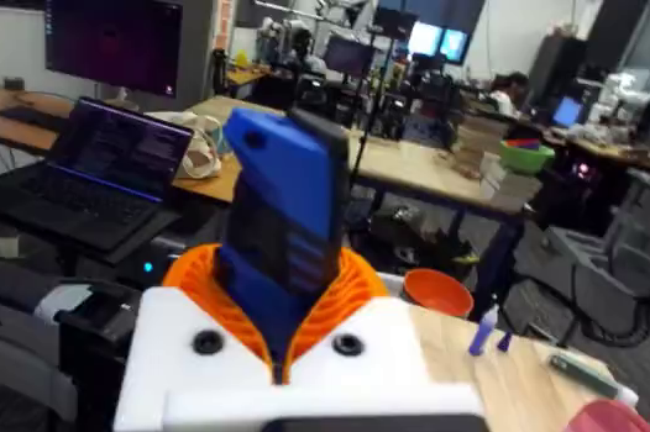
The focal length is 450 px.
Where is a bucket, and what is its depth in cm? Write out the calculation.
Location: (433, 289)
Endpoints: (404, 280), (473, 303)
Apparent size = √((473 - 404)² + (303 - 280)²) = 73 px
Actual size ≈ 14.8 cm
Distance = focal length · actual size / apparent size = 450 · 14.8 / 73 = 91.2 cm
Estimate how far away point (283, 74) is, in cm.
360.5
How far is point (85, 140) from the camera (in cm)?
105.2
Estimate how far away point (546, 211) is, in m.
3.944
